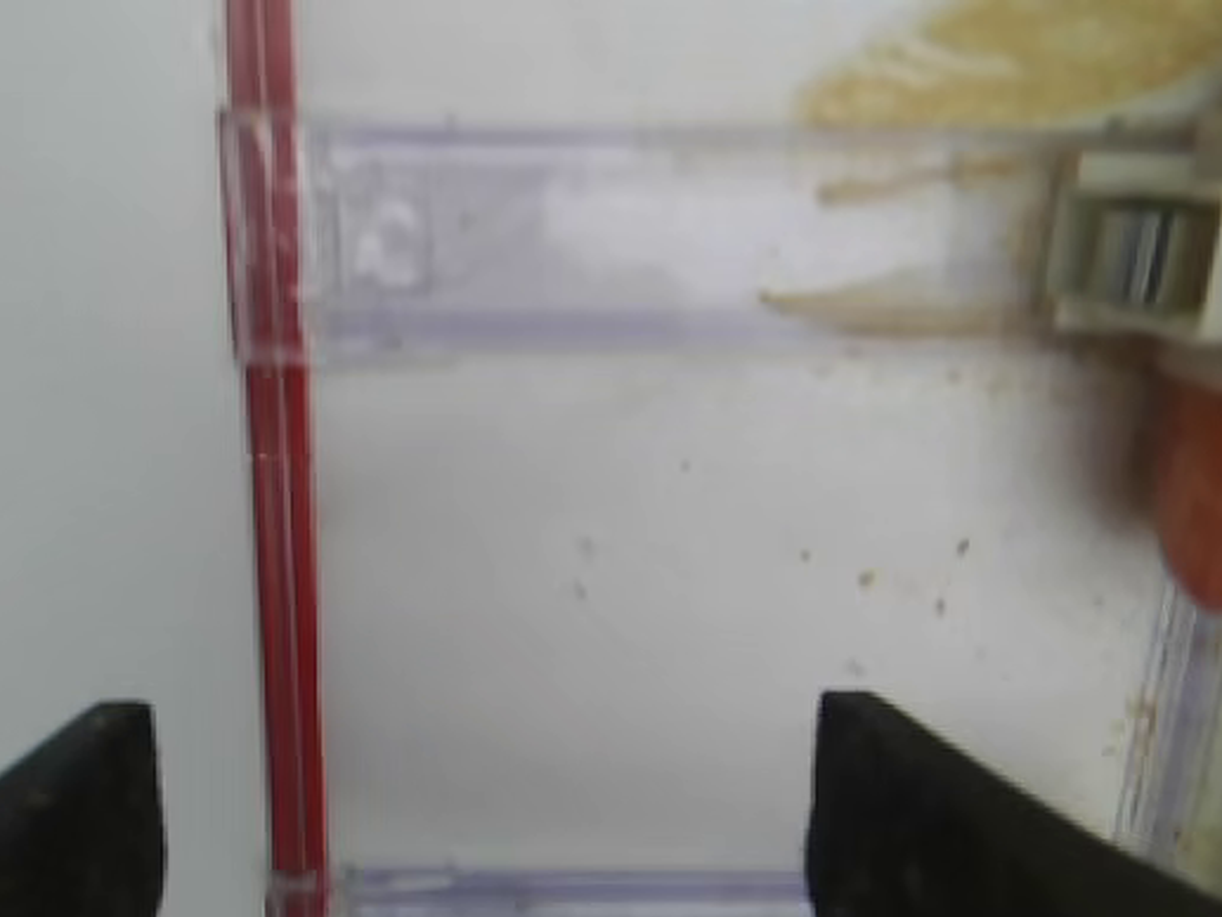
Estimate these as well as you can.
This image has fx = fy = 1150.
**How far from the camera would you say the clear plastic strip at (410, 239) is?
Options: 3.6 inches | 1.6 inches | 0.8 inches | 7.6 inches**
7.6 inches

